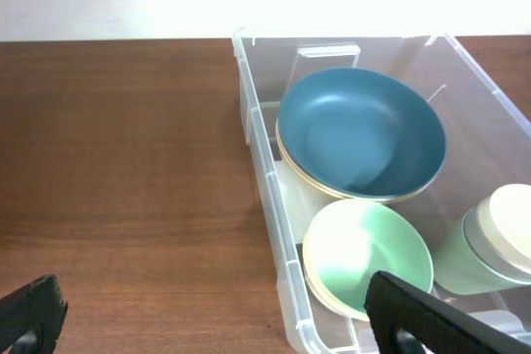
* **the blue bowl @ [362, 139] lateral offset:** 20.1 centimeters to the right.
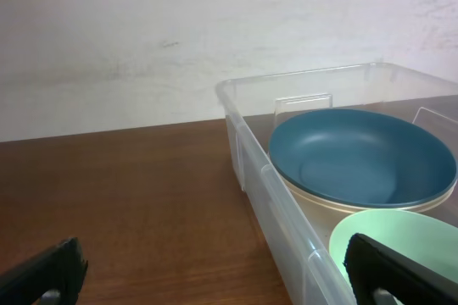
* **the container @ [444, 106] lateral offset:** 28.3 centimeters to the right.
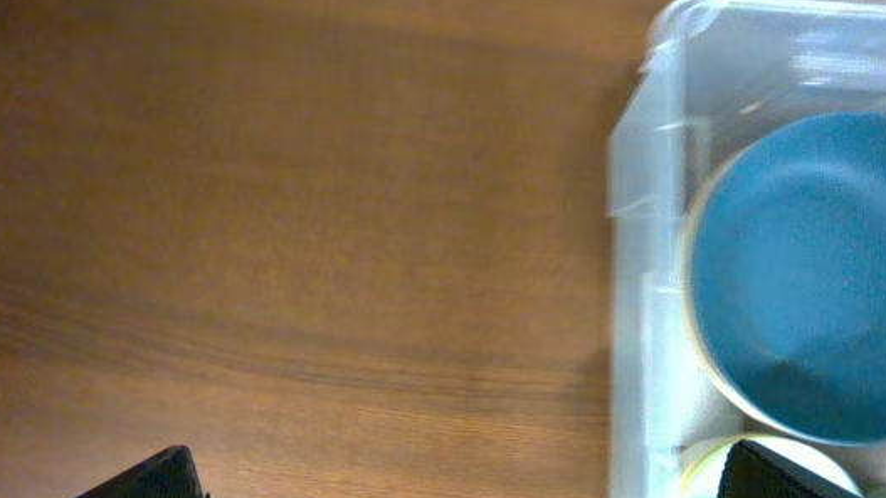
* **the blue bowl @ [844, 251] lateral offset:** 26.4 centimeters to the right.
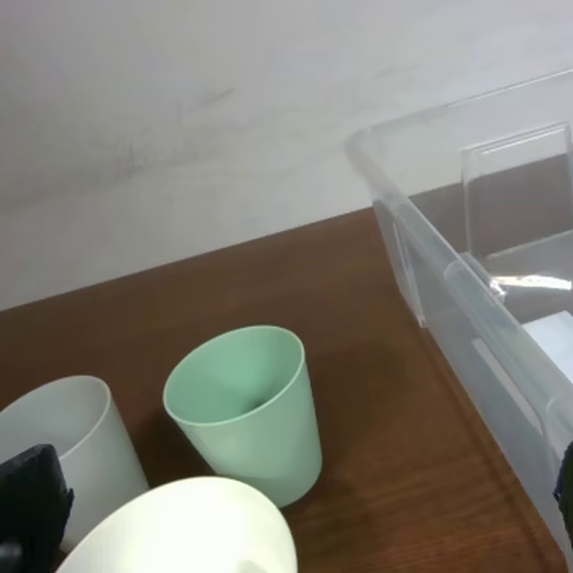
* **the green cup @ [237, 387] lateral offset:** 4.9 centimeters to the left.
